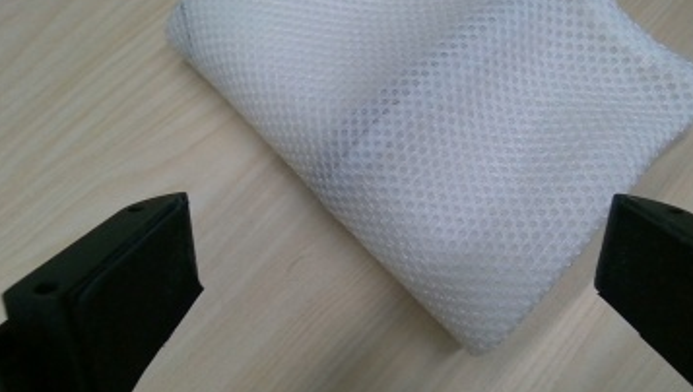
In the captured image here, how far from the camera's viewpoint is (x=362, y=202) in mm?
160

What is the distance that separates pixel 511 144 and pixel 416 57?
0.053 meters

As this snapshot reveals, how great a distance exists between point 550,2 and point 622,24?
0.103 feet

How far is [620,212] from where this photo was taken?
8.1 cm

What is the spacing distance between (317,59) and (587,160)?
11.5 centimetres

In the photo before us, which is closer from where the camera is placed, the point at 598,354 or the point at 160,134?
the point at 598,354

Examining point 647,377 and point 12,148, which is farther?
point 12,148

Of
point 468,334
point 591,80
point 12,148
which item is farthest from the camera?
point 12,148

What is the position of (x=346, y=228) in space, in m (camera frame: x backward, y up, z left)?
(-0.179, -0.014, 0.000)

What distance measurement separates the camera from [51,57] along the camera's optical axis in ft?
0.707

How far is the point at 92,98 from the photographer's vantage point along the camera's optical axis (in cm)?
20.7

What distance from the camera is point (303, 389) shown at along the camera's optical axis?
0.518 feet

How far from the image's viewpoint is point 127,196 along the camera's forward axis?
0.188 m

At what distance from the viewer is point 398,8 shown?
0.190 metres

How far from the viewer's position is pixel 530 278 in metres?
0.144

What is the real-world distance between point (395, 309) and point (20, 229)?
0.162 m

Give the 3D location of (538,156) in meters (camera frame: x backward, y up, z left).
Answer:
(-0.159, 0.015, -0.074)

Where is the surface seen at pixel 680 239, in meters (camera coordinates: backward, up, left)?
(-0.068, -0.007, -0.057)

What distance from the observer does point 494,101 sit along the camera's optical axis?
167 millimetres

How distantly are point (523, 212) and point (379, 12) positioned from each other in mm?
108

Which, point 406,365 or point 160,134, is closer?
point 406,365

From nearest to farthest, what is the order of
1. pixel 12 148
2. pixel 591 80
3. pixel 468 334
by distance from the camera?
pixel 468 334
pixel 591 80
pixel 12 148

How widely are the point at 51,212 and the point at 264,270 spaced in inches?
3.82
